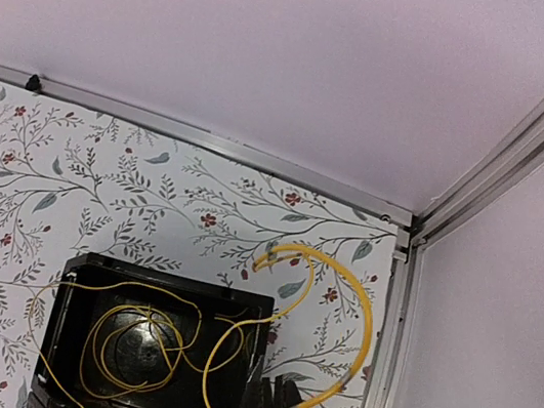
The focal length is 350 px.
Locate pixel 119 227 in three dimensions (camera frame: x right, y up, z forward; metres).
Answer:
(-0.151, -0.022, 0.324)

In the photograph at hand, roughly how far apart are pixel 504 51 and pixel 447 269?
238 millimetres

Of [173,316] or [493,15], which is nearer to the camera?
[493,15]

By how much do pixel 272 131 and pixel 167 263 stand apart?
0.181 m

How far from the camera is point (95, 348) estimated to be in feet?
0.857

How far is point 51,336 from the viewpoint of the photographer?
22.7cm

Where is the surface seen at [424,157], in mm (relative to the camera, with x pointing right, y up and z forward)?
(157, 49, 336)

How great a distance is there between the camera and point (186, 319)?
289mm

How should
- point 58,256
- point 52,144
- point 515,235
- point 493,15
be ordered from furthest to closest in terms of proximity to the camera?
point 52,144, point 58,256, point 515,235, point 493,15

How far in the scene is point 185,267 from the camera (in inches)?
12.57

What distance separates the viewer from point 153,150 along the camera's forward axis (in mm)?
371

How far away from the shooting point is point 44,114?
36.8 cm

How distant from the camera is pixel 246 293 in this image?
0.240 metres

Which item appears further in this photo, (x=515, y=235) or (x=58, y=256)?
(x=58, y=256)

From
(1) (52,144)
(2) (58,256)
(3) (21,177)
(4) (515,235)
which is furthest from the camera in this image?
(1) (52,144)

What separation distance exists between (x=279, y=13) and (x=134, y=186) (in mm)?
221

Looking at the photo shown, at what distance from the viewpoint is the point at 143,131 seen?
38.0 cm

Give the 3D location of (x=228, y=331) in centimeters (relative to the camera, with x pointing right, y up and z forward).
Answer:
(-3.7, -11.0, 28.7)

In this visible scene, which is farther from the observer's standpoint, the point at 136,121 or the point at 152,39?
the point at 136,121

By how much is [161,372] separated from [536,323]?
302 mm

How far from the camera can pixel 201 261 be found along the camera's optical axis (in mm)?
325

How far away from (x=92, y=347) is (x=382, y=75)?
13.55 inches

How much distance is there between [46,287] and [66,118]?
0.687ft
